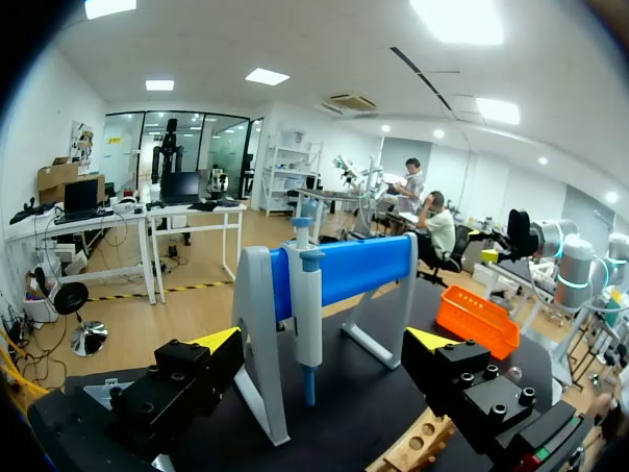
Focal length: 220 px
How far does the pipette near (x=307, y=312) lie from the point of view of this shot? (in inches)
7.4 in.

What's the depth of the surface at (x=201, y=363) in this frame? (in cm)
I'd say 6.5 cm.

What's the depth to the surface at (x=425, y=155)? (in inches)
Approximately 201.3 in.

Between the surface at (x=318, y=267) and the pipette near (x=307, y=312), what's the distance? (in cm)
~4.2 cm

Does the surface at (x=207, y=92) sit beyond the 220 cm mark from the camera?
Yep.

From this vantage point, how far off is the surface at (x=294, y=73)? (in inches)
About 109.0 in from the camera.

